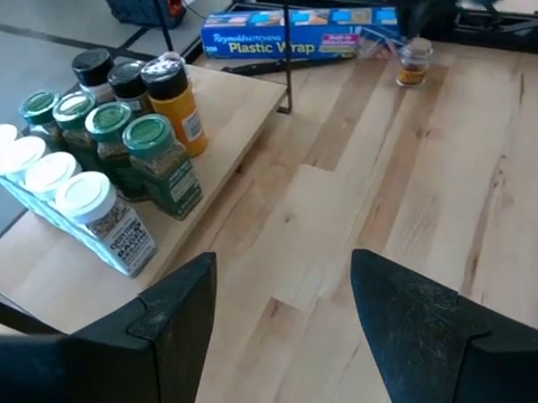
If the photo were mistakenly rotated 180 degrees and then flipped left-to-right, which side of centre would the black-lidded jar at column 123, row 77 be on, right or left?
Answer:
Left
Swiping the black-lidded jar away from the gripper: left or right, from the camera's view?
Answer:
Left
